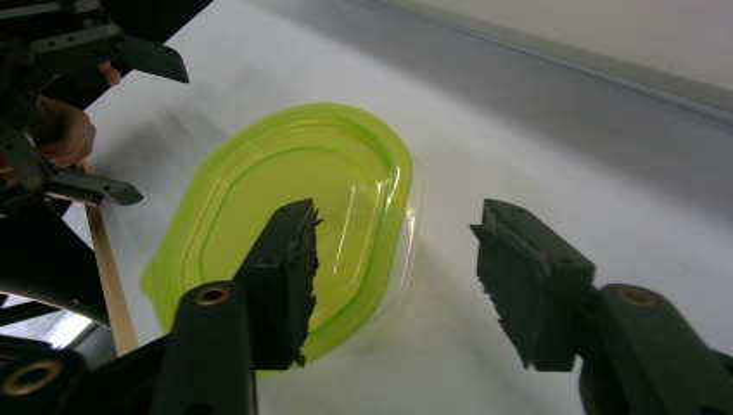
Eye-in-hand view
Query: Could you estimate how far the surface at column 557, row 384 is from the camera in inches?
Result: roughly 5.1 inches
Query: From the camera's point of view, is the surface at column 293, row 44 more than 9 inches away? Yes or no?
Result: yes
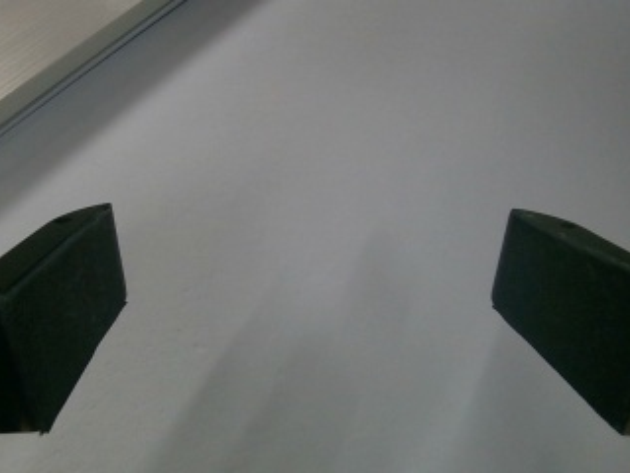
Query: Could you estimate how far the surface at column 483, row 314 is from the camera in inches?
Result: roughly 5.7 inches
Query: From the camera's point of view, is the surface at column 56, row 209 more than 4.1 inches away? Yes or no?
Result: yes
